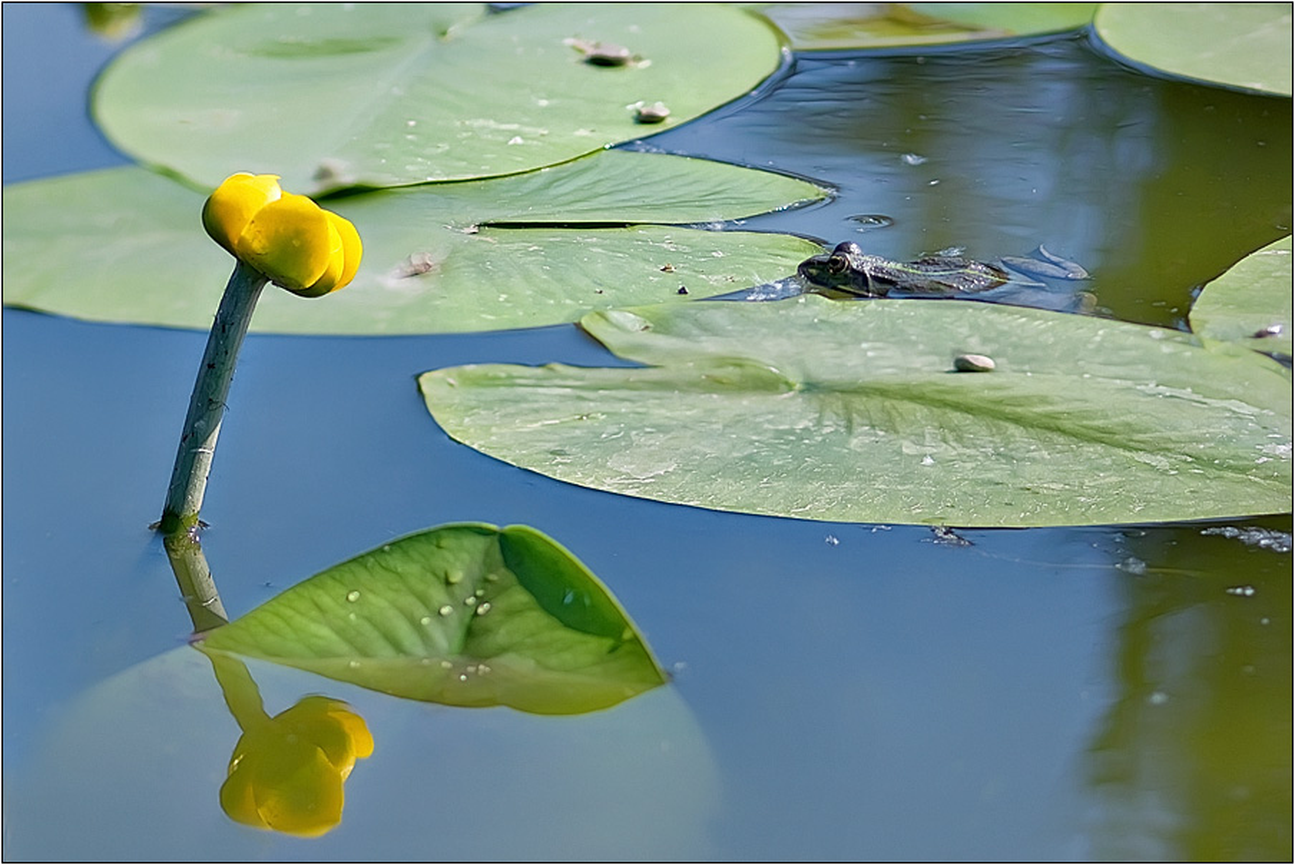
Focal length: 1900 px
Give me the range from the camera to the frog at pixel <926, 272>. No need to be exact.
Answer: About 668mm
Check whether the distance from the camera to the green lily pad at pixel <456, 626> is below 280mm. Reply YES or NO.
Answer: NO
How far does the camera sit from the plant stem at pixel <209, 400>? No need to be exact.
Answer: About 498mm
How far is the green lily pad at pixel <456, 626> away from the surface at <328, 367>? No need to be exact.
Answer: About 162mm
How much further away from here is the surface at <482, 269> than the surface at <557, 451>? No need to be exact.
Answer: About 104mm
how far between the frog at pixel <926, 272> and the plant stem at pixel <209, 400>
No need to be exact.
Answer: About 276mm
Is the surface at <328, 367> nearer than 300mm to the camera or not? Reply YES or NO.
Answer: NO
